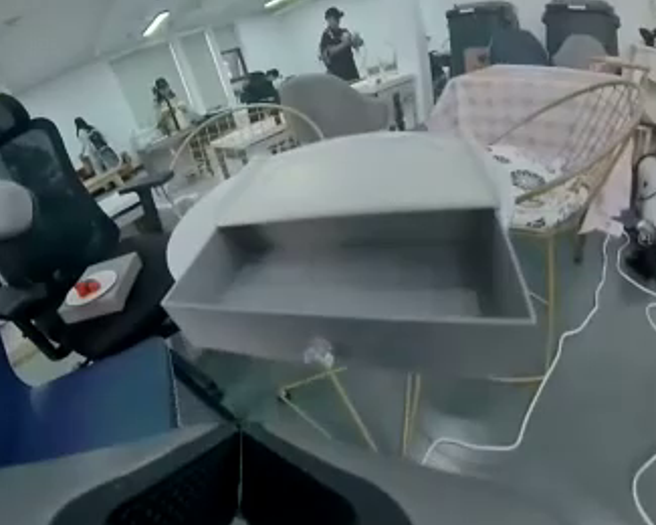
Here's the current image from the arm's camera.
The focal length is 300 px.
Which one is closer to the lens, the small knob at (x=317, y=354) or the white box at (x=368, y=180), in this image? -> The small knob
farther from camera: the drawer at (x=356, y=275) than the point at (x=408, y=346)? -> Yes
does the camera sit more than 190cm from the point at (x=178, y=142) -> Yes
